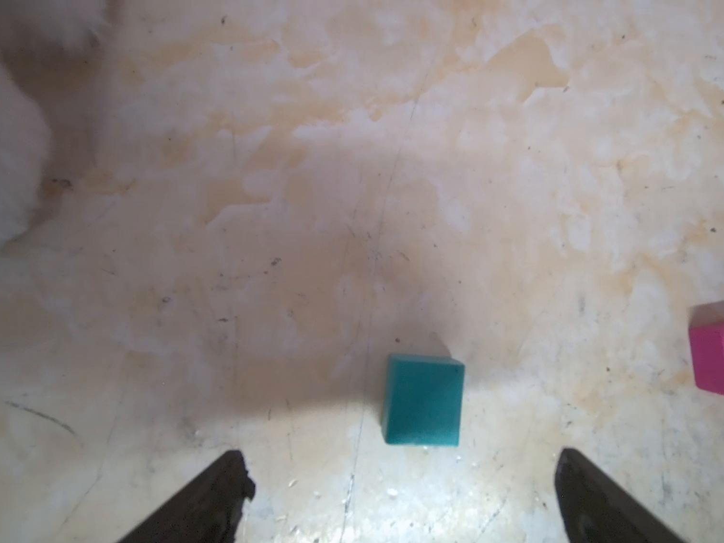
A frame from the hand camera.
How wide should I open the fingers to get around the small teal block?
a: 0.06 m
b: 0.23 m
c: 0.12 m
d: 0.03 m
d
